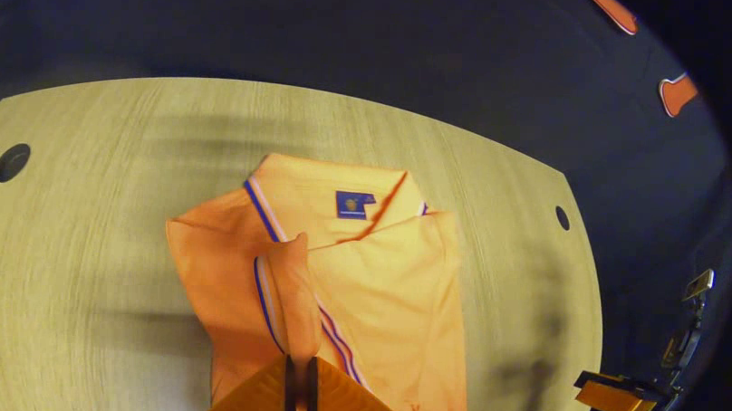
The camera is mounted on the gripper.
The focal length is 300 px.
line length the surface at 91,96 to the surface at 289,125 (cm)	27
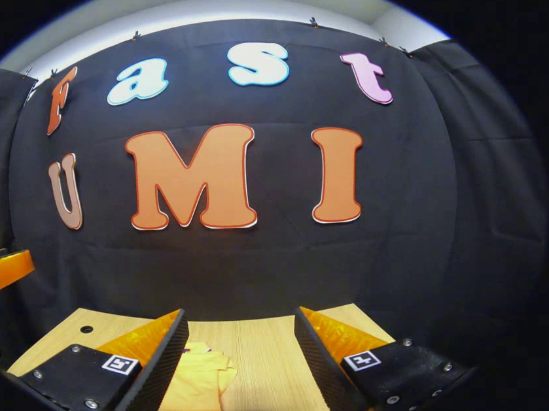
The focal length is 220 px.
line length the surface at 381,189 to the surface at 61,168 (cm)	106
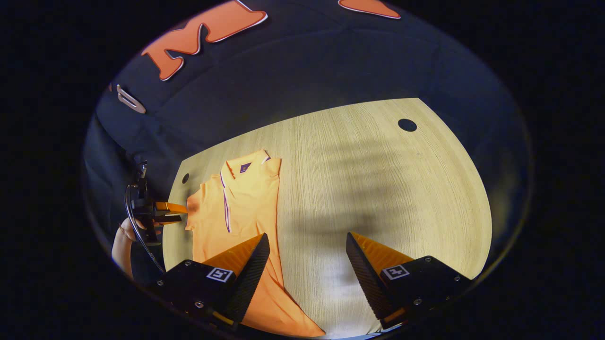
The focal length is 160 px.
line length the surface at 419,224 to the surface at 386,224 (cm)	7
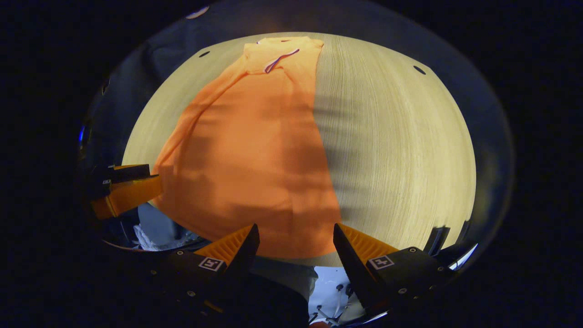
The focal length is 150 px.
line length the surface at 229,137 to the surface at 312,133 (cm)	13
